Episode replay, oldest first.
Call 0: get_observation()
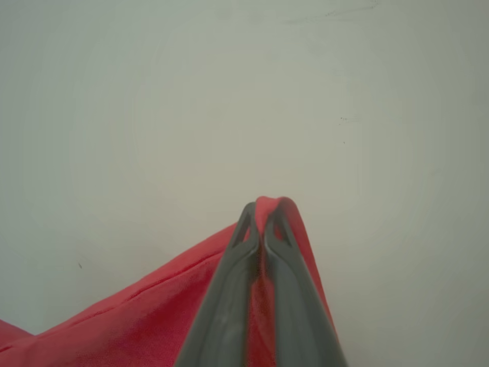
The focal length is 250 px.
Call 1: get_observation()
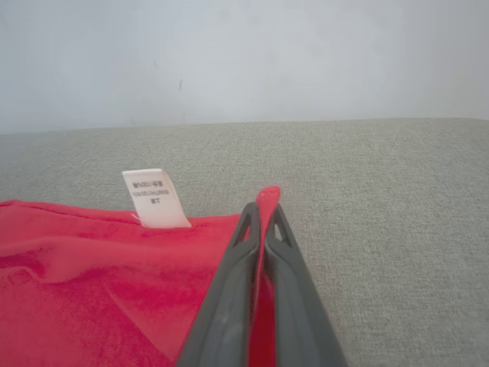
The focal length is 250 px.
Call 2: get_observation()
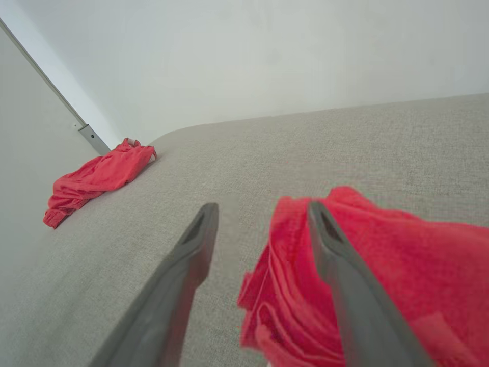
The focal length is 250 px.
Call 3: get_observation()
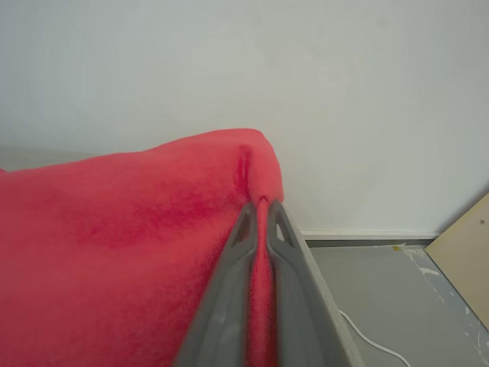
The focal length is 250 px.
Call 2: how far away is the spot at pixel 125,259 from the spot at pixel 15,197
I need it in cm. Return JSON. {"answer_cm": 90.7}
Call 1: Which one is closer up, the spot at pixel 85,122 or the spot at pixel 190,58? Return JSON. {"answer": "spot at pixel 190,58"}
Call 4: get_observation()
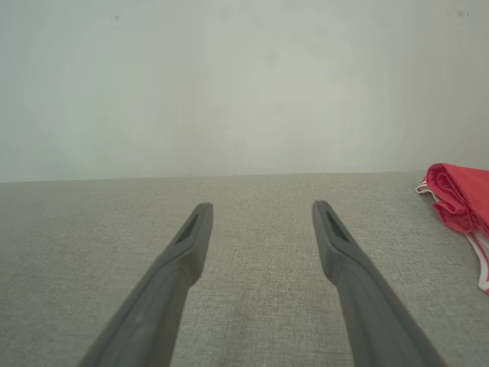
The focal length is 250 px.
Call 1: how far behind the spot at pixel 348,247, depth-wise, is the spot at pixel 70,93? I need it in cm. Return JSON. {"answer_cm": 34.6}
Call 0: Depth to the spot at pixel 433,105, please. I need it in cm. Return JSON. {"answer_cm": 23.7}
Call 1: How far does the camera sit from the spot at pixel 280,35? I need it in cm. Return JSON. {"answer_cm": 37.1}
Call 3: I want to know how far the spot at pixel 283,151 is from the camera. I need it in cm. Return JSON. {"answer_cm": 41.6}
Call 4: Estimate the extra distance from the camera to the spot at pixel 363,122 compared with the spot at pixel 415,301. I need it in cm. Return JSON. {"answer_cm": 29.8}
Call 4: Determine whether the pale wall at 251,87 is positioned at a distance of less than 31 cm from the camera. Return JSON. {"answer": false}
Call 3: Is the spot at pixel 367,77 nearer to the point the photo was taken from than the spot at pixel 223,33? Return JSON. {"answer": false}
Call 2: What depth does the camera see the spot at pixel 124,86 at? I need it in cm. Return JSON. {"answer_cm": 87.0}
